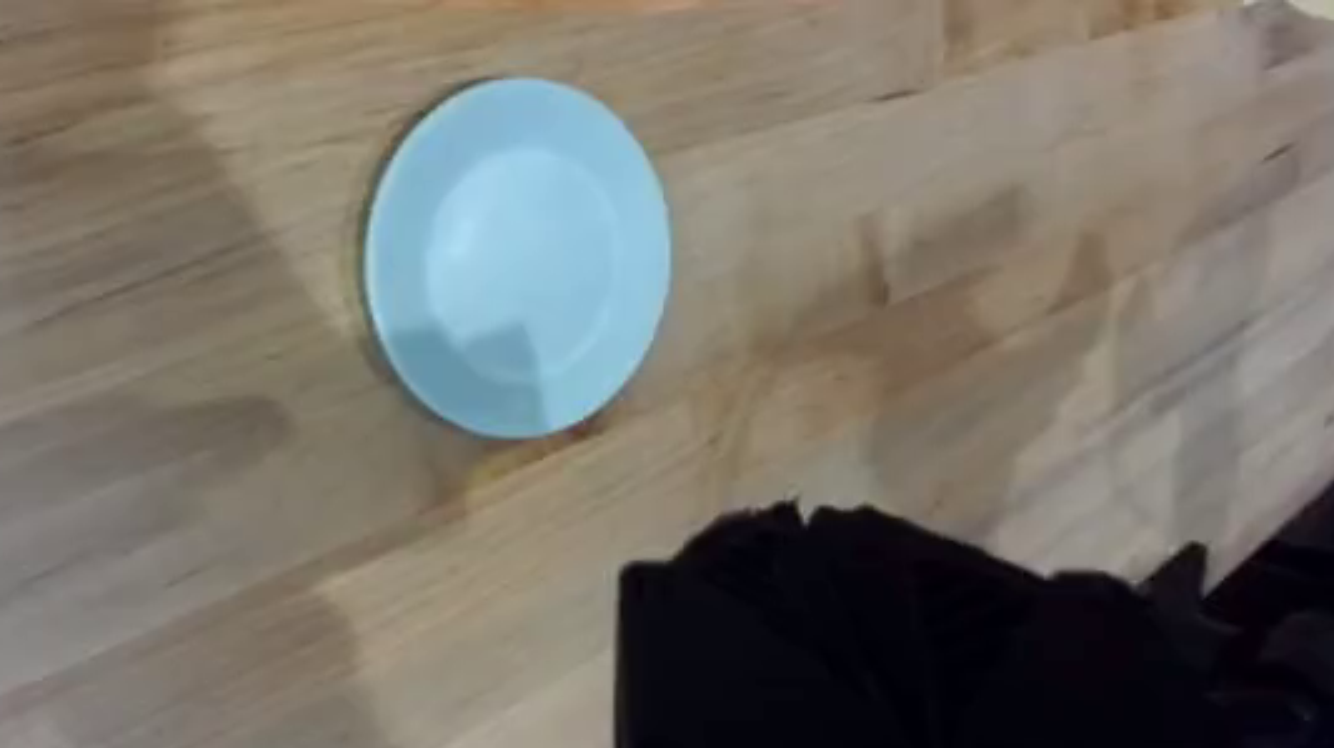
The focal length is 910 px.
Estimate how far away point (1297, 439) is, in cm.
77.8
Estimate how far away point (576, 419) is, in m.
0.325
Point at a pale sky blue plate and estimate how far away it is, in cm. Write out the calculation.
Location: (516, 241)
Opposite edges: (518, 81), (518, 436)
Apparent span = 436 - 81 = 355 px
Physical span: about 11.4 cm
Depth = focal length * physical span / apparent span = 910 * 11.4 / 355 = 29.2 cm
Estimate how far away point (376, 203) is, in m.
0.266
